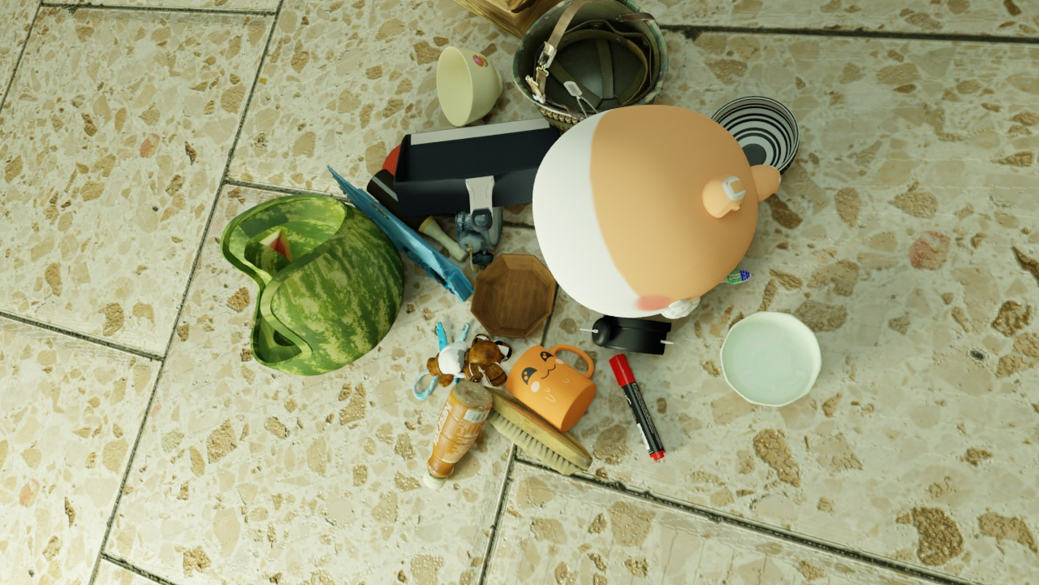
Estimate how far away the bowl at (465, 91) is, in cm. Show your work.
Edge pixels: (461, 48), (461, 126)
Physical size parallel to the image plane ≈ 12.2 cm
Size in pixels = 126 − 48 = 78 px
Focal length ≈ 740 px
Distance from the camera = focal length × physical size / size in pixels = 740 × 12.2 / 78 = 115.7 cm
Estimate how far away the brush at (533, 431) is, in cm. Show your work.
Edge pixels: (487, 389), (592, 459)
Physical size parallel to the image plane ≈ 17.1 cm
Size in pixels = √((592 − 487)² + (459 − 389)²) = 126 px
Distance from the camera = focal length × physical size / size in pixels = 740 × 17.1 / 126 = 100.4 cm
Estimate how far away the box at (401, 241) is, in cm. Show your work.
Edge pixels: (330, 173), (472, 290)
Physical size parallel to the image plane ≈ 26.8 cm
Size in pixels = √((472 − 330)² + (290 − 173)²) = 184 px
Distance from the camera = focal length × physical size / size in pixels = 740 × 26.8 / 184 = 107.8 cm
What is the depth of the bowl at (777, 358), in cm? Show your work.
Edge pixels: (719, 358), (821, 358)
Physical size parallel to the image plane ≈ 12.6 cm
Size in pixels = 821 − 719 = 102 px
Distance from the camera = focal length × physical size / size in pixels = 740 × 12.6 / 102 = 91.4 cm
